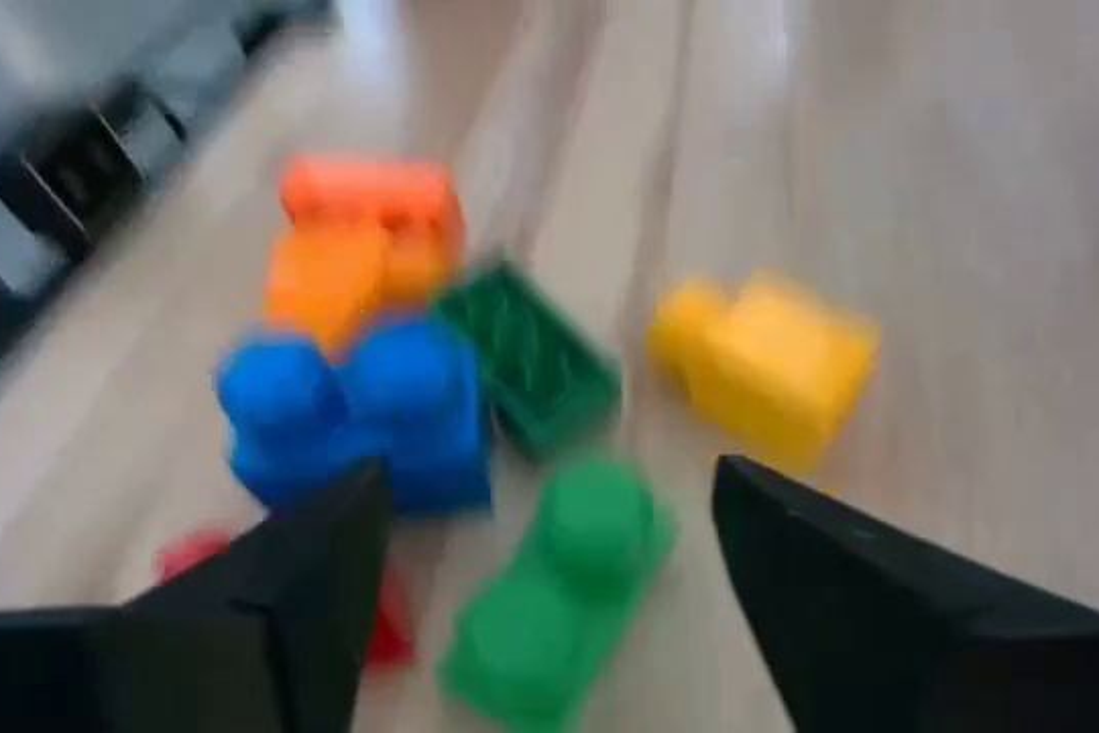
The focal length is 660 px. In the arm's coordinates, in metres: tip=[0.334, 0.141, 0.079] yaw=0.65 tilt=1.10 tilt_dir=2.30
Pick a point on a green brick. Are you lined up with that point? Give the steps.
Green brick: pixel (542, 624)
Going straight down, the gripper lands at: (577, 591)
Error right in the picture ≈ -0.008 m
Error up in the picture ≈ -0.006 m
Picture right, in the arm's axes = (cos(yaw), sin(yaw)) = (cos(0.65), sin(0.65)) = (0.796, 0.605)
Picture up, in the arm's axes = (-sin(yaw), cos(yaw)) = (-0.605, 0.796)
Move = error right × picture right + error up × picture up = -0.008 × (0.796, 0.605) + (-0.006) × (-0.605, 0.796) = (-0.003, -0.010) m
Target = tip + move = (0.334, 0.141) + (-0.003, -0.010) = (0.331, 0.131) m
Distance to move = √((-0.003)² + (-0.010)²) = 0.010 m
Lined up (within 0.02 m)? 0.010 < 0.02, so yes
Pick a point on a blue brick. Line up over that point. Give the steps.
Blue brick: pixel (320, 416)
Going straight down, the gripper lands at: (577, 591)
Error right in the picture ≈ -0.055 m
Error up in the picture ≈ 0.035 m
Picture right, in the arm's axes = (cos(yaw), sin(yaw)) = (cos(0.65), sin(0.65)) = (0.796, 0.605)
Picture up, in the arm's axes = (-sin(yaw), cos(yaw)) = (-0.605, 0.796)
Move = error right × picture right + error up × picture up = -0.055 × (0.796, 0.605) + 0.035 × (-0.605, 0.796) = (-0.065, -0.005) m
Target = tip + move = (0.334, 0.141) + (-0.065, -0.005) = (0.269, 0.136) m
Distance to move = √((-0.065)² + (-0.005)²) = 0.065 m
Lined up already (within 0.02 m)? 0.065 ≥ 0.02, so no
